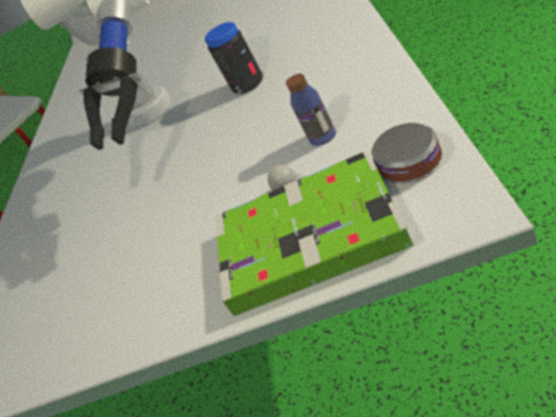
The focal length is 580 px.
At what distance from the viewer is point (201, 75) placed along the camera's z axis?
1244 mm

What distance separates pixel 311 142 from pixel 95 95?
346mm

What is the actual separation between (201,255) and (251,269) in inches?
5.14

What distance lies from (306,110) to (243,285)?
0.28 meters

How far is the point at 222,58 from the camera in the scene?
1.05 metres

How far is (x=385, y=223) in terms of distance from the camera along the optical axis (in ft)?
2.26

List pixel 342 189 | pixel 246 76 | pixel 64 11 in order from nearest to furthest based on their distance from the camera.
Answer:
pixel 342 189
pixel 64 11
pixel 246 76

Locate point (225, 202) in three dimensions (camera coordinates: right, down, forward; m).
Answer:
(-0.081, -0.010, 0.894)

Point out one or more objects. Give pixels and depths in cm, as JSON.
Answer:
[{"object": "can", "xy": [407, 152], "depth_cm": 75.1}, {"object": "book", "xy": [306, 234], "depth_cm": 72.9}, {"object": "jar", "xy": [233, 58], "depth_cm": 104.6}, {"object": "bottle", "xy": [309, 110], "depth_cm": 84.9}]

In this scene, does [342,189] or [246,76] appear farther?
[246,76]

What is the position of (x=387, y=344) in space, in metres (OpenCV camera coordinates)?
(0.240, 0.299, 1.369)

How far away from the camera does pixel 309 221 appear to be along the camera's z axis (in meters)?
0.74

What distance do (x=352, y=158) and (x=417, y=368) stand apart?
67.6cm

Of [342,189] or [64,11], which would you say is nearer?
[342,189]

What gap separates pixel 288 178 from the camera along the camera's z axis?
820mm

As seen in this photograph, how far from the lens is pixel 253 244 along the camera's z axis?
0.76 metres

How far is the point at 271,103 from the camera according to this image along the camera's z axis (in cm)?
103.9

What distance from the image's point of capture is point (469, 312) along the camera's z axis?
52.94 inches
